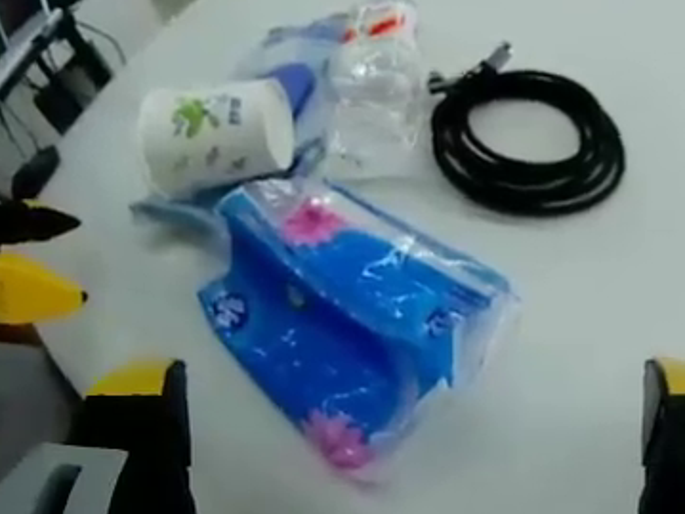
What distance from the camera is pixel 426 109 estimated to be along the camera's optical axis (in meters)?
0.24

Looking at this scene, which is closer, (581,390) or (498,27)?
(581,390)

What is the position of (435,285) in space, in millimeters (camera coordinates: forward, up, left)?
(169, -13, -39)

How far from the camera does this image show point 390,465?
0.15 m

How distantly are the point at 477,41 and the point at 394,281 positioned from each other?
0.20m

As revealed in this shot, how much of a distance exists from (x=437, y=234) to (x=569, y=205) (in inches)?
2.61

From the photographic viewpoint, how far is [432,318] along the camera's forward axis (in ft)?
0.52

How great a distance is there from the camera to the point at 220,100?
7.94 inches

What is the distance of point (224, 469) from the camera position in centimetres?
17.4

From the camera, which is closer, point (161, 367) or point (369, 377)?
point (161, 367)

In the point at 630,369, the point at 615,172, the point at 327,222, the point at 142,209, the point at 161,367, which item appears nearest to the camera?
the point at 161,367

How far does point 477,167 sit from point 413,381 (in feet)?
0.37

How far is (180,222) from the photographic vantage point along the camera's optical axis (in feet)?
0.80

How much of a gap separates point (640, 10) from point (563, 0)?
69mm

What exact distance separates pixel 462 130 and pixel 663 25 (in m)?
0.21

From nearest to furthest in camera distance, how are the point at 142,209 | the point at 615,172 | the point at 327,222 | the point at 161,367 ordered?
the point at 161,367, the point at 615,172, the point at 327,222, the point at 142,209

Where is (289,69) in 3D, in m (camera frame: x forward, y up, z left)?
(0.296, 0.146, 0.047)

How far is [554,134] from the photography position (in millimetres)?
195

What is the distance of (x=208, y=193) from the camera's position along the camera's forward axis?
9.42 inches

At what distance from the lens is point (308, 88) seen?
0.28m

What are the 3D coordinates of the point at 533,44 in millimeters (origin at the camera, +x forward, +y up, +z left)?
(237, 150, -134)

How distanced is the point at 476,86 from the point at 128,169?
30.7cm
